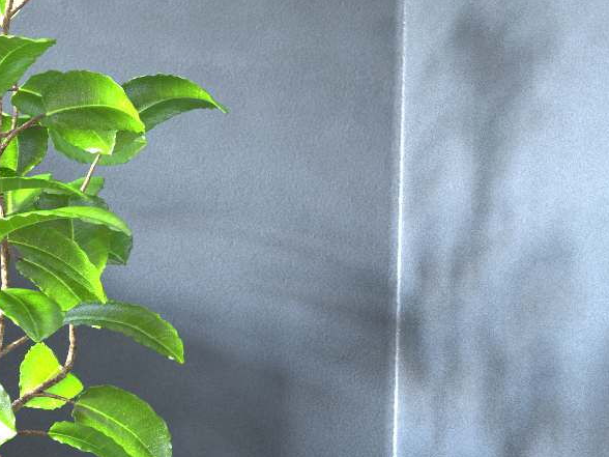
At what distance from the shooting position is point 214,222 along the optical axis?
227 cm

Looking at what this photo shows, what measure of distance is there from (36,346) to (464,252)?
3.18 feet

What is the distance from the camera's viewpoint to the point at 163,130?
2.28m

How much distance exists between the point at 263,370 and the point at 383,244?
470mm

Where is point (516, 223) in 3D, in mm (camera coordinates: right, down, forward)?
(428, -9, 1900)

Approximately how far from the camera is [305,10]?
98.3 inches

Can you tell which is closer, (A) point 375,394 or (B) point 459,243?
(B) point 459,243

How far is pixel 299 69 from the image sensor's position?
96.5 inches

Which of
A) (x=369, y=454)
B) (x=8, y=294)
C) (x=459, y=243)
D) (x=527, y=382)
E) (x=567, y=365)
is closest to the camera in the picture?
(x=8, y=294)

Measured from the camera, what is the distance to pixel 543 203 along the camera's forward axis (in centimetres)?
182

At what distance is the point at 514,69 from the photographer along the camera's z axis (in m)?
1.99

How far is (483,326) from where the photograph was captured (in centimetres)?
197

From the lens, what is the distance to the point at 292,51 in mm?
2456

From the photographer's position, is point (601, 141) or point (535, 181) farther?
point (535, 181)

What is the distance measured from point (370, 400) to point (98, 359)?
685 mm

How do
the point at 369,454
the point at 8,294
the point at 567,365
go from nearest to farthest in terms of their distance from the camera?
the point at 8,294 < the point at 567,365 < the point at 369,454

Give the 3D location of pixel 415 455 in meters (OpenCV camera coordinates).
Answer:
(0.26, 0.54, 2.18)

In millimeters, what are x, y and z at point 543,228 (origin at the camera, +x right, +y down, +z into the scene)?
(457, 1, 1806)

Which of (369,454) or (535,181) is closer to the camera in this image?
(535,181)

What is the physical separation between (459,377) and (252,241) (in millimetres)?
613

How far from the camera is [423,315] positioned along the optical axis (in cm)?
224

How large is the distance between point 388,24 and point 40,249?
154 centimetres

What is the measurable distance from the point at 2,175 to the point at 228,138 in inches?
34.1
